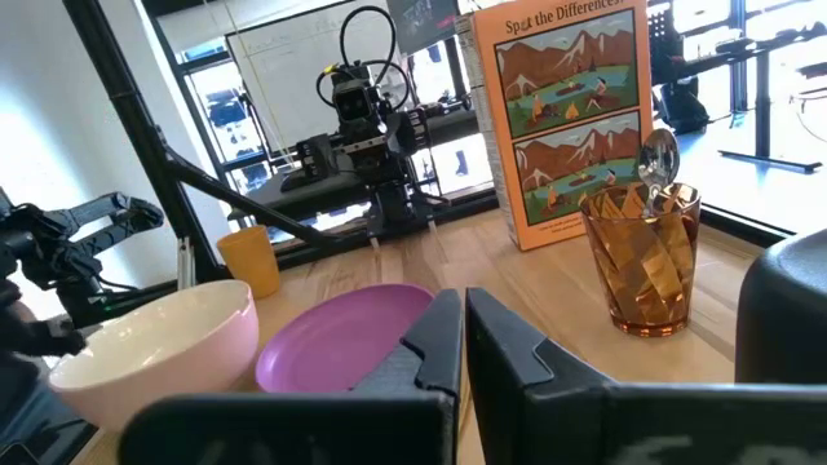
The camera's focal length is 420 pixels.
* **the amber cup at pixel column 644, row 244 longest dimension:** 13 centimeters.
